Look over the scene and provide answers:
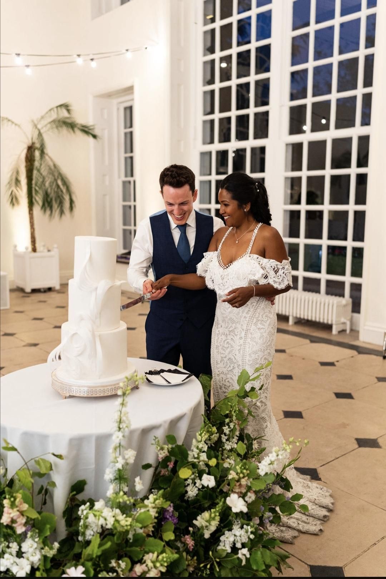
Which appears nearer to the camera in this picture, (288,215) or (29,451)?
(29,451)

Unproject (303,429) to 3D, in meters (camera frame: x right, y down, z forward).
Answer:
(0.76, 0.96, 3.55)

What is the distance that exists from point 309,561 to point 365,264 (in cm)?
406

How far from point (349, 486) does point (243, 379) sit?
1202mm

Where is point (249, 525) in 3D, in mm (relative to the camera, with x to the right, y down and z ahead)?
(200, 838, 1840)

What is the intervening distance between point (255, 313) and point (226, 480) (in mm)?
905

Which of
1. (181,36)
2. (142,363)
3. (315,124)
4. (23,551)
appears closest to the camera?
(23,551)

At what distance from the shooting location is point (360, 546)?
2354 millimetres

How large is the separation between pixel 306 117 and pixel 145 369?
517cm

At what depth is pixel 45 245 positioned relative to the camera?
9688 millimetres

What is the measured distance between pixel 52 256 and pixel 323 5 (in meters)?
5.76

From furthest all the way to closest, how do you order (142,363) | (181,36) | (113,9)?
(113,9) → (181,36) → (142,363)

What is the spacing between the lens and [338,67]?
6.03 m

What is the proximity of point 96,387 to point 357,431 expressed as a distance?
232 centimetres

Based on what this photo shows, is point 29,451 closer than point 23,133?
Yes

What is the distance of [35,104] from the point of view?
30.9 ft

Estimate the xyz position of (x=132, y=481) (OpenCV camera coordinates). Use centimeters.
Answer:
(-21, 67, 181)

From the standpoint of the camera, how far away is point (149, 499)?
1.71 m

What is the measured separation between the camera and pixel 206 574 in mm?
1764

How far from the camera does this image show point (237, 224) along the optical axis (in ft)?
8.32

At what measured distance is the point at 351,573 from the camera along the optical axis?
217cm

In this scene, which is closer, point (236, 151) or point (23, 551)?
point (23, 551)

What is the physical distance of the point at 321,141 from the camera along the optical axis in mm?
6406
